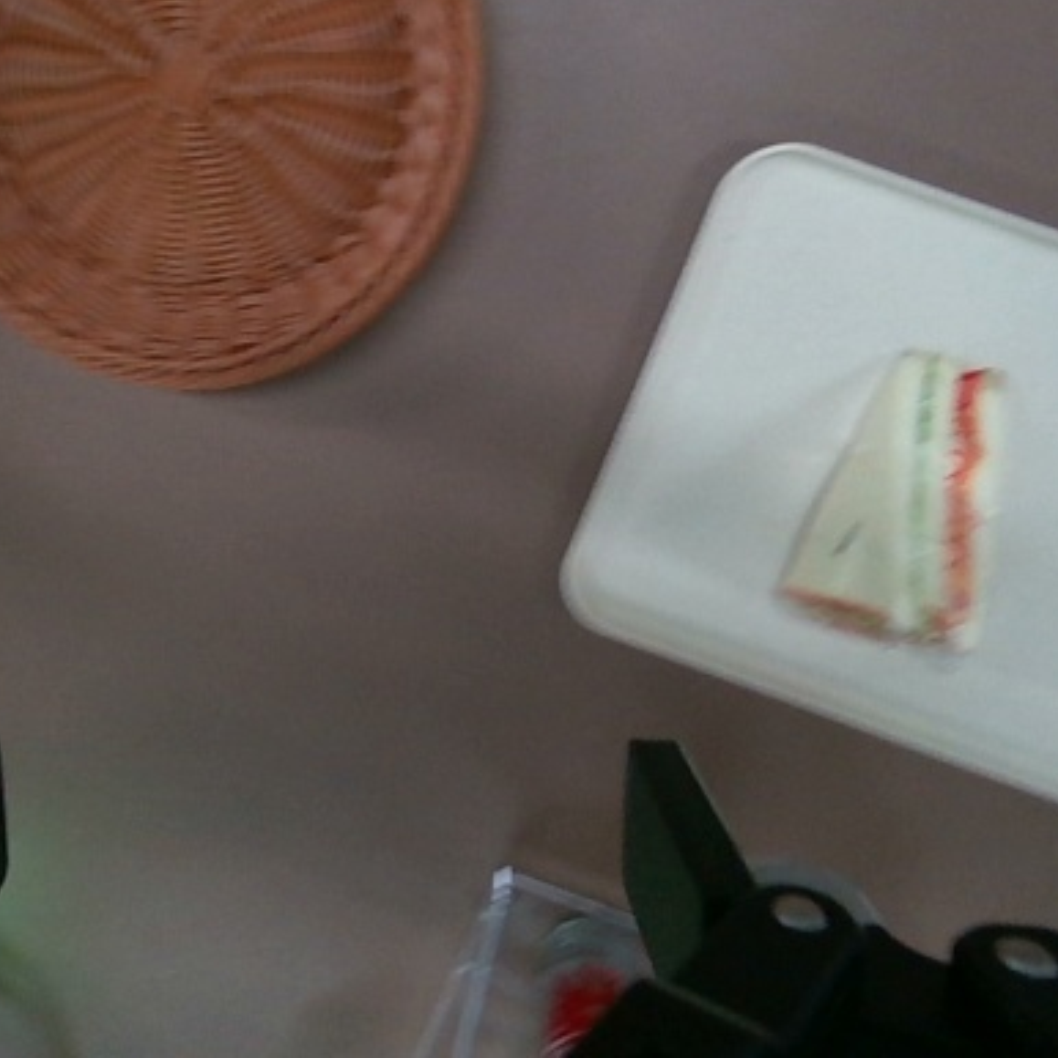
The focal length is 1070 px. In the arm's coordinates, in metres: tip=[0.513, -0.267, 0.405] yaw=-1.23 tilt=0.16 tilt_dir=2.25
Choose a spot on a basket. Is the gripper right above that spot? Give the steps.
Basket: at (182, 61)
Spot straight below the gripper: (493, 348)
Gap right in the image ≈ -0.156 m
Gap up in the image ≈ 0.144 m
Image right, in the arm's axes = (cos(yaw), sin(yaw)) = (cos(-1.23), sin(-1.23)) = (0.334, -0.942)
Image up, in the arm's axes = (-sin(yaw), cos(yaw)) = (0.942, 0.334)
Move = gap right × image right + gap up × image up = -0.156 × (0.334, -0.942) + 0.144 × (0.942, 0.334) = (0.084, 0.195) m
Goal = tip + move = (0.513, -0.267) + (0.084, 0.195) = (0.597, -0.072) m
Distance to move = √(0.084² + 0.195²) = 0.212 m
Lined up (within 0.02 m)? 0.212 ≥ 0.02, so no
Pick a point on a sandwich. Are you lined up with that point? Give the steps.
Sandwich: at (905, 505)
Spot straight below the gripper: (493, 348)
Gap right in the image ≈ 0.199 m
Gap up in the image ≈ -0.067 m
Image right, in the arm's axes = (cos(yaw), sin(yaw)) = (cos(-1.23), sin(-1.23)) = (0.334, -0.942)
Image up, in the arm's axes = (-sin(yaw), cos(yaw)) = (0.942, 0.334)
Move = gap right × image right + gap up × image up = 0.199 × (0.334, -0.942) + (-0.067) × (0.942, 0.334) = (0.003, -0.210) m
Goal = tip + move = (0.513, -0.267) + (0.003, -0.210) = (0.516, -0.477) m
Distance to move = √(0.003² + (-0.210)²) = 0.210 m
Lined up (within 0.02 m)? 0.210 ≥ 0.02, so no
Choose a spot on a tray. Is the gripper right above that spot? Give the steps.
Tray: at (755, 459)
Spot straight below the gripper: (493, 348)
Gap right in the image ≈ 0.132 m
Gap up in the image ≈ -0.054 m
Image right, in the arm's axes = (cos(yaw), sin(yaw)) = (cos(-1.23), sin(-1.23)) = (0.334, -0.942)
Image up, in the arm's axes = (-sin(yaw), cos(yaw)) = (0.942, 0.334)
Move = gap right × image right + gap up × image up = 0.132 × (0.334, -0.942) + (-0.054) × (0.942, 0.334) = (-0.007, -0.142) m
Goal = tip + move = (0.513, -0.267) + (-0.007, -0.142) = (0.506, -0.409) m
Distance to move = √((-0.007)² + (-0.142)²) = 0.142 m
Lined up (within 0.02 m)? 0.142 ≥ 0.02, so no
